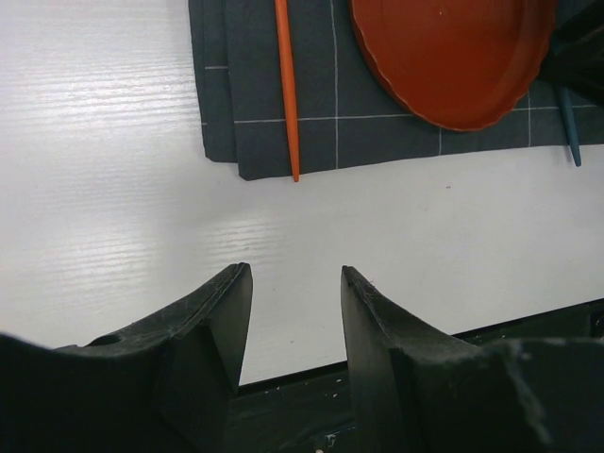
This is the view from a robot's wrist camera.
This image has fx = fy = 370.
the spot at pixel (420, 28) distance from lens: 27.1 cm.
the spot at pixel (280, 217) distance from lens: 28.2 cm.
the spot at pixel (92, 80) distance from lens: 22.7 cm.
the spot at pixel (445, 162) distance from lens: 31.1 cm.
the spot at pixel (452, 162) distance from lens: 31.3 cm.
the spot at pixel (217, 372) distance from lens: 9.6 cm.
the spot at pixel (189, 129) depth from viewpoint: 24.9 cm.
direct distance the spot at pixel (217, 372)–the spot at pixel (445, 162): 27.4 cm.
